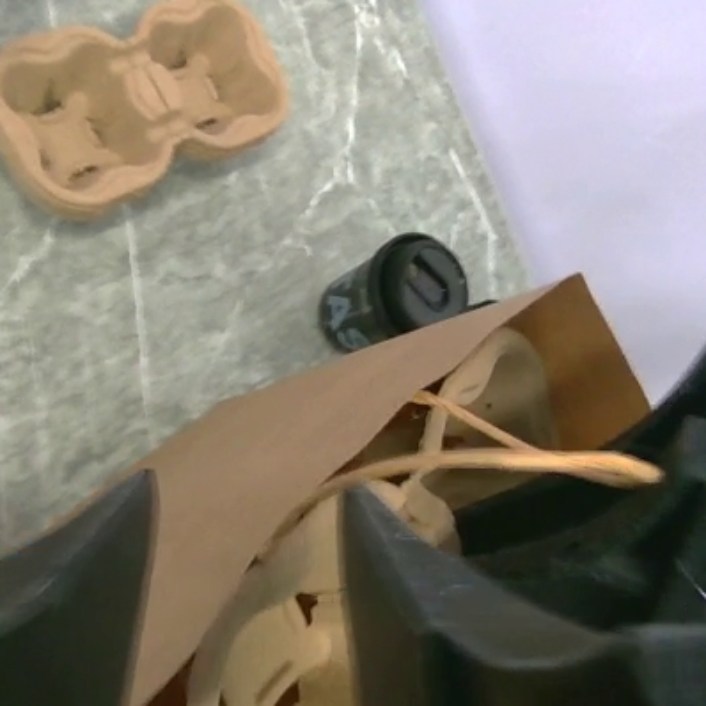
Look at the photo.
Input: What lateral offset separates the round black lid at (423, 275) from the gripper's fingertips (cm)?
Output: right 10.9
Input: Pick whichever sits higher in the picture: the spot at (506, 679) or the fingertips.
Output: the fingertips
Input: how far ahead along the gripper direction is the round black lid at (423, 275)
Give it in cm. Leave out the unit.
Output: 31.0
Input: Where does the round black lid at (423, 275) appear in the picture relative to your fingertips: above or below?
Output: above
